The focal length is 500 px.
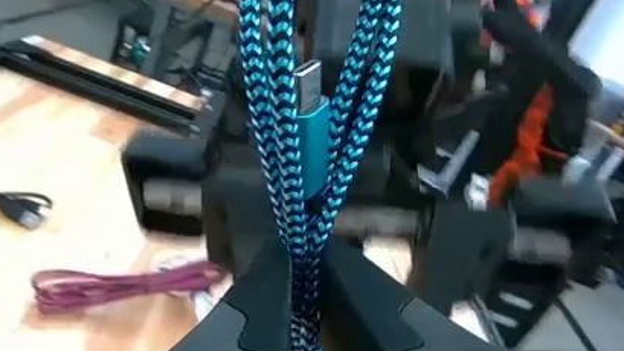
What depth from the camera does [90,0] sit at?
418.7 centimetres

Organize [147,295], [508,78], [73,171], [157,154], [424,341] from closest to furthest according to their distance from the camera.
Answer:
[424,341], [157,154], [147,295], [73,171], [508,78]

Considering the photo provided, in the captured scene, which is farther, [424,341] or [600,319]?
[600,319]

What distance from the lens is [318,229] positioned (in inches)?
3.75

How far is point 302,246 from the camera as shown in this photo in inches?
3.80

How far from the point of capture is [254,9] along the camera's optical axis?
0.282 feet

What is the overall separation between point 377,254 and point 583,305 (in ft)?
9.505

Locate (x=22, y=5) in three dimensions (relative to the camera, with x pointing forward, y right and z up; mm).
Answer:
(3360, -2116, 1245)

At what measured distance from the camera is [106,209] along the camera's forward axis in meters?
0.499

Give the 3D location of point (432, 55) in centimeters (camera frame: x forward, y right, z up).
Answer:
(16.4, 3.8, 3.8)

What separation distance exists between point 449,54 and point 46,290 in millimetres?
339

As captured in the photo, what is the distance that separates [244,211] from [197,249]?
34.8 centimetres

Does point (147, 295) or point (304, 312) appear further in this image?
point (147, 295)

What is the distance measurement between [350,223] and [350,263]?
0.112 metres

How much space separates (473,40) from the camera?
16.9cm

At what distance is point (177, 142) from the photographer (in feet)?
0.628

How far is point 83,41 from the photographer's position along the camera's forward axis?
3231 mm

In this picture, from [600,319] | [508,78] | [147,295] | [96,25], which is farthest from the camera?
[96,25]

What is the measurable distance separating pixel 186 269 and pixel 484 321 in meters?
0.392

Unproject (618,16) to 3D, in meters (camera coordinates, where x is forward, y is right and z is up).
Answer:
(3.722, 2.136, 1.123)

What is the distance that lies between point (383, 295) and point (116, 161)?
1.890ft

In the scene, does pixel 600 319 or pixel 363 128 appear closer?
pixel 363 128

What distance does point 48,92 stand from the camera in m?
0.674
